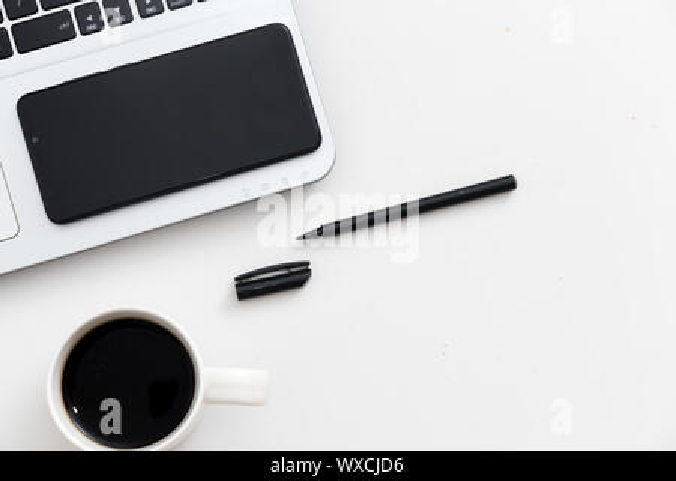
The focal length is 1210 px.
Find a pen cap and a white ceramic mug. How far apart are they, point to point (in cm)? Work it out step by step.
Pen cap: pixel (272, 280), depth ≈ 70.4 cm
White ceramic mug: pixel (203, 384), depth ≈ 63.0 cm
Offset across the image ≈ 6.0 cm
Depth offset = 70.4 - 63.0 = 7.4 cm
Total distance = √(offset across the image² + depth offset²) = √(6.0² + 7.4²) = 9.5 cm
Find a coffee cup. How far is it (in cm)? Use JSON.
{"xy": [138, 384], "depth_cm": 66.2}
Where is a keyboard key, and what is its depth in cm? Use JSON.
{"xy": [42, 32], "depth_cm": 67.7}
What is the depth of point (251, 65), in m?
0.687
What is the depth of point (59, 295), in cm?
70.4
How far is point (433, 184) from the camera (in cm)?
71.9
